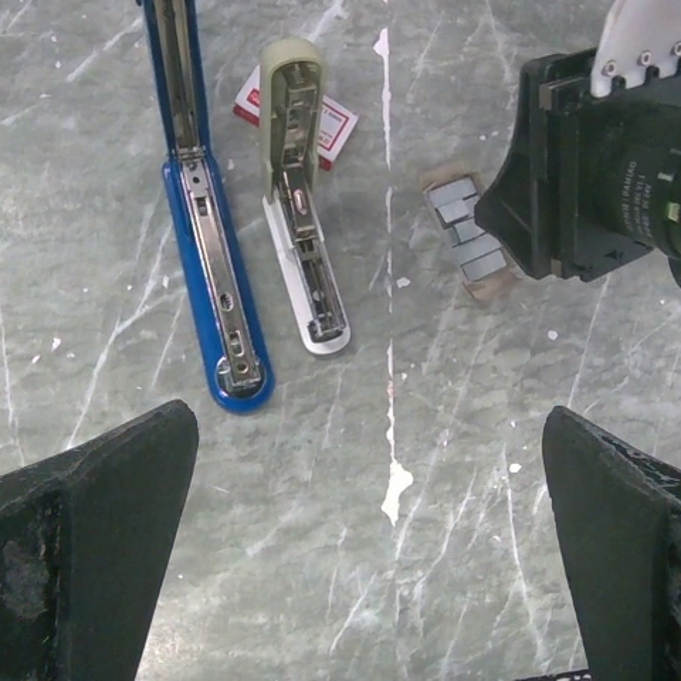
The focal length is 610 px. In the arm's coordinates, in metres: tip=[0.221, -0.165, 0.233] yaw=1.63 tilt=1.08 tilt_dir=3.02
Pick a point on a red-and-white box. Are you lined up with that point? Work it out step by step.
Red-and-white box: at (336, 126)
Spot straight below the gripper: (262, 432)
Gap right in the picture ≈ 0.035 m
Gap up in the picture ≈ 0.187 m
Picture right, in the arm's axes = (cos(yaw), sin(yaw)) = (cos(1.63), sin(1.63)) = (-0.059, 0.998)
Picture up, in the arm's axes = (-sin(yaw), cos(yaw)) = (-0.998, -0.059)
Move = gap right · picture right + gap up · picture up = 0.035 · (-0.059, 0.998) + 0.187 · (-0.998, -0.059) = (-0.189, 0.024) m
New position = tip + move = (0.221, -0.165) + (-0.189, 0.024) = (0.032, -0.141) m
Length of the move = √((-0.189)² + 0.024²) = 0.191 m
Lined up (within 0.02 m)? 0.191 ≥ 0.02, so no
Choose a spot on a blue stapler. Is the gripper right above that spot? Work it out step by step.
Blue stapler: at (240, 376)
Spot straight below the gripper: (262, 432)
Gap right in the picture ≈ -0.016 m
Gap up in the picture ≈ 0.029 m
Picture right, in the arm's axes = (cos(yaw), sin(yaw)) = (cos(1.63), sin(1.63)) = (-0.059, 0.998)
Picture up, in the arm's axes = (-sin(yaw), cos(yaw)) = (-0.998, -0.059)
Move = gap right · picture right + gap up · picture up = -0.016 · (-0.059, 0.998) + 0.029 · (-0.998, -0.059) = (-0.028, -0.018) m
New position = tip + move = (0.221, -0.165) + (-0.028, -0.018) = (0.193, -0.183) m
Length of the move = √((-0.028)² + (-0.018)²) = 0.033 m
Lined up (within 0.02 m)? 0.033 ≥ 0.02, so no
